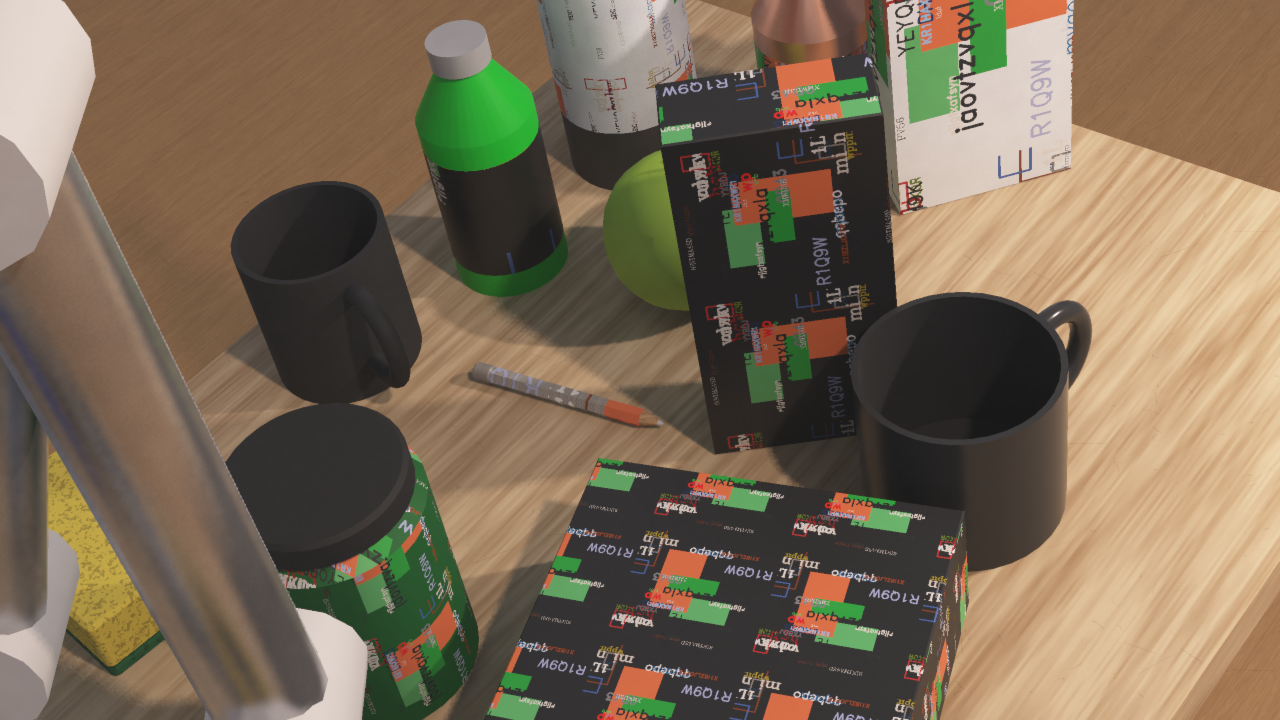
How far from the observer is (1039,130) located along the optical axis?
0.961 metres

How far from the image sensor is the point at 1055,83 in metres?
0.943

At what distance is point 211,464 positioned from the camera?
0.570 m

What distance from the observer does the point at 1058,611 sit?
0.788 meters

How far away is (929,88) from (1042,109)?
67mm

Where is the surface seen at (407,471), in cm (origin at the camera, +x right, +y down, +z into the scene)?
(-9.0, 4.3, 73.1)

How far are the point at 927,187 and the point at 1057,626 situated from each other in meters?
0.274

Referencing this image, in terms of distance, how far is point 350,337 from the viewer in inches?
35.90

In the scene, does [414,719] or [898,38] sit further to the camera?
[898,38]

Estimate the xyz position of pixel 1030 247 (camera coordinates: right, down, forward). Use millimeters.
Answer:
(196, -57, 947)

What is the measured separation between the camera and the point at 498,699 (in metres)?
0.723

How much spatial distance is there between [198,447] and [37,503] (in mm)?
88

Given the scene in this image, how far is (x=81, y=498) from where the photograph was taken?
0.870 m

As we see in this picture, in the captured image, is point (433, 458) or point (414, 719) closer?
point (414, 719)

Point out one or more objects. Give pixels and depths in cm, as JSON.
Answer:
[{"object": "box", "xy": [780, 240], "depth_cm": 78.8}, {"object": "jar", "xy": [363, 548], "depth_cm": 71.9}]

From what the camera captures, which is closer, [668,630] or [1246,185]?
[668,630]

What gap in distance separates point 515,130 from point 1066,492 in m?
0.313

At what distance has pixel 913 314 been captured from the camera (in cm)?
81.7
